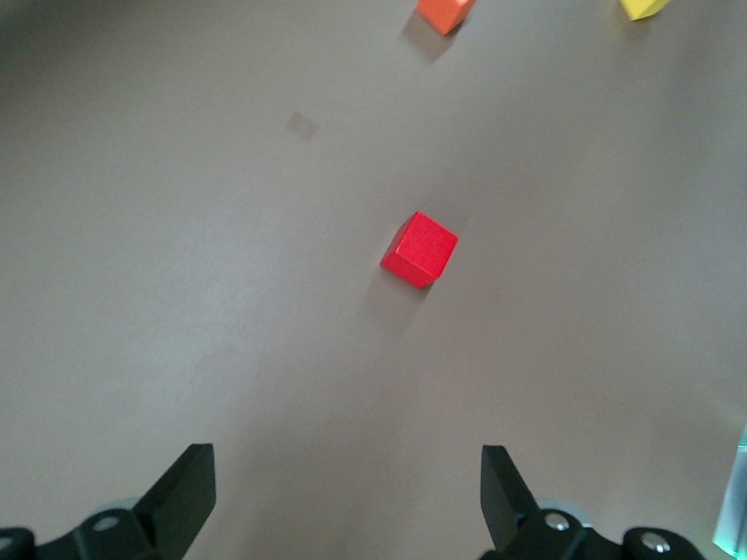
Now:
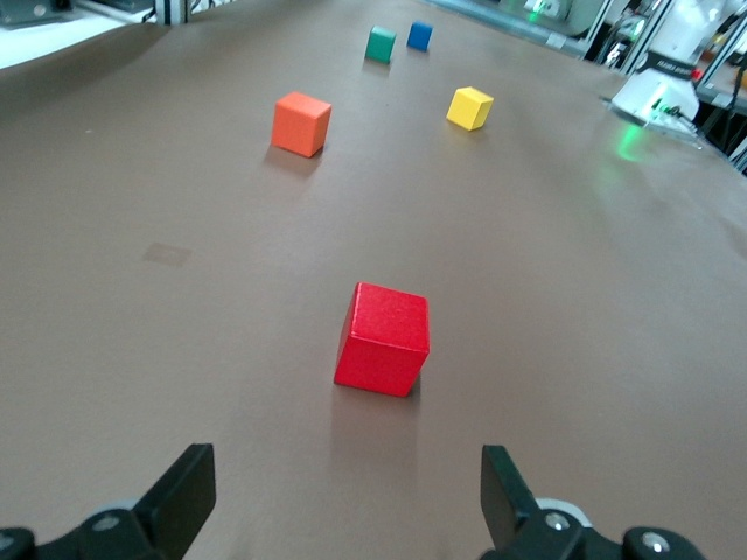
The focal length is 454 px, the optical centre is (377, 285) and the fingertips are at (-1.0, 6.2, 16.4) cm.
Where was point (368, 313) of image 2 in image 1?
[412, 238]
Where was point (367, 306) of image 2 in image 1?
[414, 232]
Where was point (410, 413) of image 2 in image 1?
[417, 300]
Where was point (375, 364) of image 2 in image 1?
[405, 269]
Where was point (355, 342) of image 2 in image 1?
[396, 255]
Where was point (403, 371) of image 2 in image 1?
[421, 279]
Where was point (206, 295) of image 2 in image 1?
[319, 172]
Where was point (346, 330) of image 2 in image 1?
[395, 242]
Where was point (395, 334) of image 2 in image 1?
[422, 259]
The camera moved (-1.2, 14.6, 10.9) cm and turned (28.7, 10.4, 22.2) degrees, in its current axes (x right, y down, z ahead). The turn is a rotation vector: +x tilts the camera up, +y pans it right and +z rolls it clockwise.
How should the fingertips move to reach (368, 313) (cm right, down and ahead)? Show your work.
Match in image 1: (412, 238)
Lens distortion: small
Corrected for the turn = (412, 238) rotated by (-28.7, -10.4, -22.2) degrees = (354, 477)
Shift in y = 477 - 313 = 164 px
Pixels from centre = 477 - 285 = 192 px
Depth = (focal length * move down - pixels from centre * move ahead) / shift = (454 * 14.6 - 192 * 10.9) / 164 = (6628.4 - 2092.8) / 164 = 4535.6 / 164 = 27.7 cm
Right of the camera = (x - centre x) * depth / focal length = (368 - 377) * 27.7 / 454 = -0.5 cm
Down from the camera = (y - centre y) * depth / focal length = (313 - 285) * 27.7 / 454 = 1.7 cm
From the fingertips = (right, down, depth) - fingertips = (-0.5, 1.7, 27.7) - (-1.0, 6.2, 16.4) = (0.5, -4.5, 11.3) cm
Between the fingers? no
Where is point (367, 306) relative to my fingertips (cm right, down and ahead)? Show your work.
Match in image 1: (414, 232)
Lens distortion: small
Corrected for the turn = (414, 232) rotated by (-28.7, -10.4, -22.2) degrees = (354, 469)
Shift in y = 469 - 306 = 163 px
Pixels from centre = 469 - 285 = 184 px
Depth = (focal length * move down - pixels from centre * move ahead) / shift = (454 * 14.6 - 184 * 10.9) / 163 = (6628.4 - 2005.6) / 163 = 4622.8 / 163 = 28.4 cm
Right of the camera = (x - centre x) * depth / focal length = (367 - 377) * 28.4 / 454 = -0.6 cm
Down from the camera = (y - centre y) * depth / focal length = (306 - 285) * 28.4 / 454 = 1.3 cm
From the fingertips = (right, down, depth) - fingertips = (-0.6, 1.3, 28.4) - (-1.0, 6.2, 16.4) = (0.4, -4.9, 12.0) cm
Between the fingers? no
